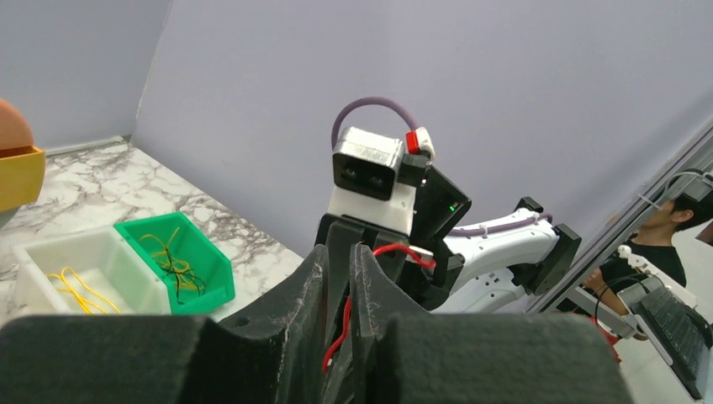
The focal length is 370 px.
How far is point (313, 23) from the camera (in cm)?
73.5
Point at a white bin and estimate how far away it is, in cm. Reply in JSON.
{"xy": [95, 252], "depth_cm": 54.0}
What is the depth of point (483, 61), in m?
0.682
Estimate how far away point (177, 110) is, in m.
0.874
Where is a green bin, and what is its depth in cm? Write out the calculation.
Location: (189, 241)
Endpoints: (154, 217), (216, 308)
Size in pixels = sqrt((216 - 154)^2 + (308 - 217)^2) = 110 px
Physical size ≈ 18.5 cm
Depth = focal length * physical size / size in pixels = 370 * 18.5 / 110 = 62.2 cm
